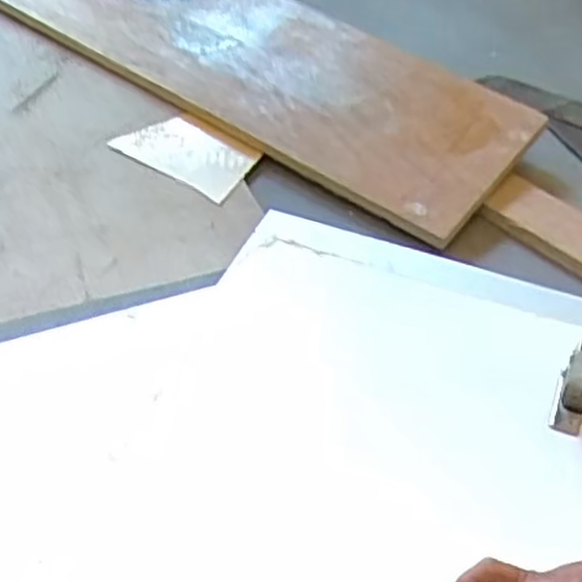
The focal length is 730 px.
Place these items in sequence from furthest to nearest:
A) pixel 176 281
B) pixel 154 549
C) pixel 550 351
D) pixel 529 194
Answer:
pixel 529 194
pixel 176 281
pixel 550 351
pixel 154 549

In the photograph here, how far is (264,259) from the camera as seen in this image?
26.77 inches

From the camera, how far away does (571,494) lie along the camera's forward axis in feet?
2.08

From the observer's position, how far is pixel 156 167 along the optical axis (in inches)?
32.29

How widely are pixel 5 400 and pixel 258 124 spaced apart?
0.41m

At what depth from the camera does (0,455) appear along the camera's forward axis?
1.861 ft

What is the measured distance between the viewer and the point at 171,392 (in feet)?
1.93

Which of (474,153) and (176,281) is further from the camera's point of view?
(474,153)

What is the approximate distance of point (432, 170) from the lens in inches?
31.54

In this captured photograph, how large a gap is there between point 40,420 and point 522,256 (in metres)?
0.49

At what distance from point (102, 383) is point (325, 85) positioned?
0.46m

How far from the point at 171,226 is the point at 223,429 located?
26.1cm

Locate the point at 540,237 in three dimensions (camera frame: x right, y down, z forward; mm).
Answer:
(262, -56, 757)

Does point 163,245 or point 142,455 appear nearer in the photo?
point 142,455

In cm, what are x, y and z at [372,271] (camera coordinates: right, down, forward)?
(7.5, -1.8, 66.4)

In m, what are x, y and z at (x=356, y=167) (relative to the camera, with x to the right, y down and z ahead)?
(0.072, -0.134, 0.800)

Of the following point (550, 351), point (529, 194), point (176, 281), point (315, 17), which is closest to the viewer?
point (550, 351)

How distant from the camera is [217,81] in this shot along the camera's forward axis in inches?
35.22

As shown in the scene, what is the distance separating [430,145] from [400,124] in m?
0.04

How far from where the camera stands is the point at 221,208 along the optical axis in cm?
78.4

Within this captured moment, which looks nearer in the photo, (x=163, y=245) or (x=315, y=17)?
(x=163, y=245)

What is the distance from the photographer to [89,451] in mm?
564

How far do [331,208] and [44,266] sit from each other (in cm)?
30.0
